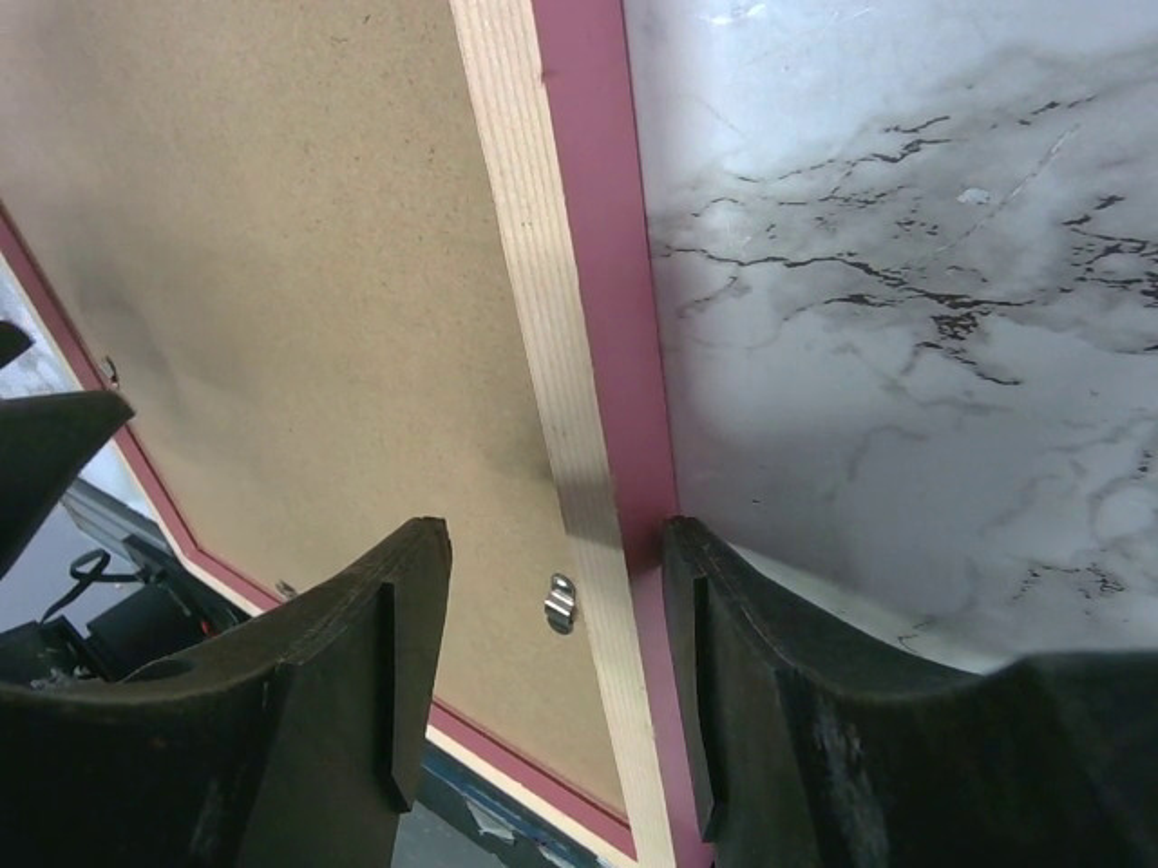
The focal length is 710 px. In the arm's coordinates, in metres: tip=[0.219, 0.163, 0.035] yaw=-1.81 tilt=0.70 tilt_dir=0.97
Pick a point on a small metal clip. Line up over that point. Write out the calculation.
Small metal clip: at (561, 604)
Where the gripper would land: (556, 530)
Error right in the picture ≈ -0.008 m
Error up in the picture ≈ -0.040 m
Picture right, in the arm's axes = (cos(yaw), sin(yaw)) = (cos(-1.81), sin(-1.81)) = (-0.237, -0.972)
Picture up, in the arm's axes = (-sin(yaw), cos(yaw)) = (0.972, -0.237)
Move = error right × picture right + error up × picture up = -0.008 × (-0.237, -0.972) + (-0.040) × (0.972, -0.237) = (-0.037, 0.017) m
Target = tip + move = (0.219, 0.163) + (-0.037, 0.017) = (0.182, 0.180) m
Distance to move = √((-0.037)² + 0.017²) = 0.041 m
Lined up before the move (within 0.02 m)? 0.041 ≥ 0.02, so no
